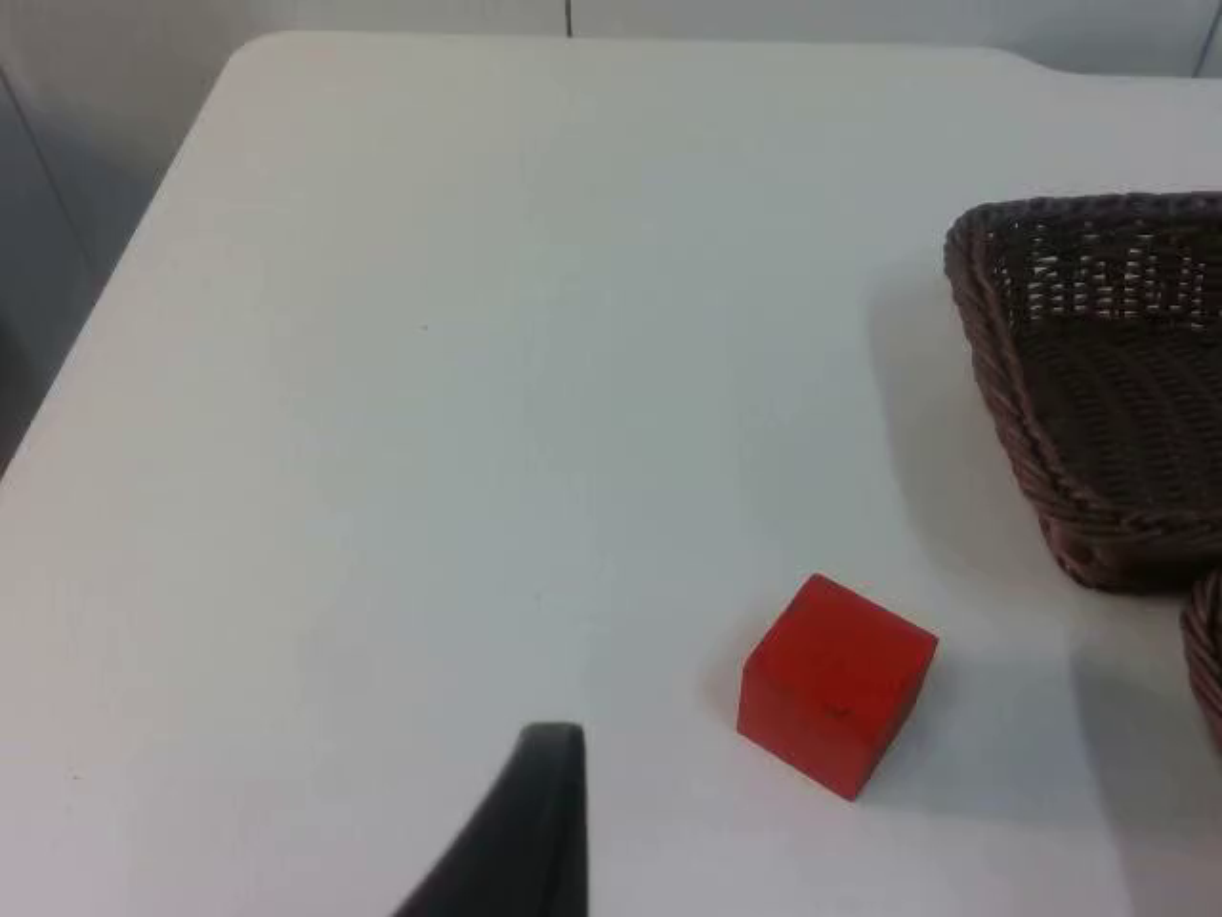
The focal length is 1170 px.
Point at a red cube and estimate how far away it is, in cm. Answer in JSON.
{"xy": [839, 682], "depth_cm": 38.9}
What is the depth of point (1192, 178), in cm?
64.5
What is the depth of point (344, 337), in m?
0.57
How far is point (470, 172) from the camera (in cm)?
65.9
